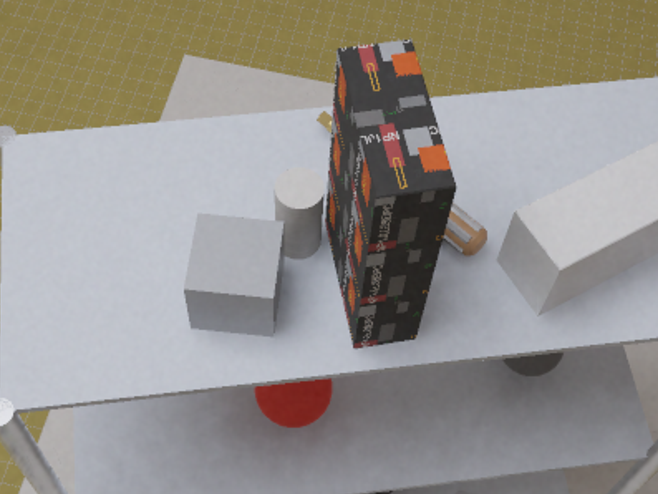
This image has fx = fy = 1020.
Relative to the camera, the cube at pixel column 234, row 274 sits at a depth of 58.7 centimetres.
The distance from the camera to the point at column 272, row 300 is 58.3 centimetres.
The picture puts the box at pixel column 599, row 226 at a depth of 60.3 centimetres.
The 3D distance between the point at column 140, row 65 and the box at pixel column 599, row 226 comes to 173.7 centimetres.
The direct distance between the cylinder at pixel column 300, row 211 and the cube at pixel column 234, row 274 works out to 5.5 centimetres.
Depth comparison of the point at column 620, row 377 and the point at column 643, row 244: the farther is the point at column 620, row 377.
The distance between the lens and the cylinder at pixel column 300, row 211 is 60.3 centimetres.
